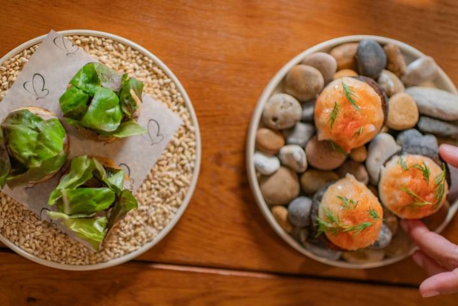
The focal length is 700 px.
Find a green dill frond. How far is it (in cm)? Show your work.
Location: (440, 185)
Edge pixels: (436, 206), (443, 162)
Size in the image = √((443 − 436)² + (206 − 162)²) = 45 px
Real size ≈ 3.7 cm
Distance from the camera = focal length × real size / size in the image = 700 × 3.7 / 45 = 57.6 cm
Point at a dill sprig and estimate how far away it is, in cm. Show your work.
Location: (338, 225)
Edge pixels: (317, 222), (371, 225)
Size in the image = √((371 − 317)² + (225 − 222)²) = 54 px
Real size ≈ 4.5 cm
Distance from the camera = focal length × real size / size in the image = 700 × 4.5 / 54 = 58.3 cm
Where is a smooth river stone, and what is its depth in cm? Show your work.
Location: (380, 154)
Edge pixels: (370, 182), (388, 134)
Size in the image = √((388 − 370)² + (182 − 134)²) = 51 px
Real size ≈ 4.4 cm
Distance from the camera = focal length × real size / size in the image = 700 × 4.4 / 51 = 60.4 cm
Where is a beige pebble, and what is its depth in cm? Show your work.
Location: (323, 155)
Edge pixels: (305, 146), (342, 163)
Size in the image = √((342 − 305)² + (163 − 146)²) = 41 px
Real size ≈ 3.4 cm
Distance from the camera = focal length × real size / size in the image = 700 × 3.4 / 41 = 58.0 cm
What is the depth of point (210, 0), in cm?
61.5
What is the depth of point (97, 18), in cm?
60.0
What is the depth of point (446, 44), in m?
0.645
